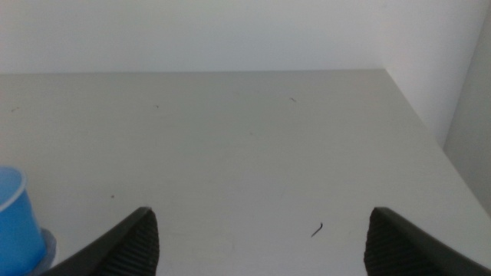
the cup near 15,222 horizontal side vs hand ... left
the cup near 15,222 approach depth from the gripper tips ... 12.3 centimeters
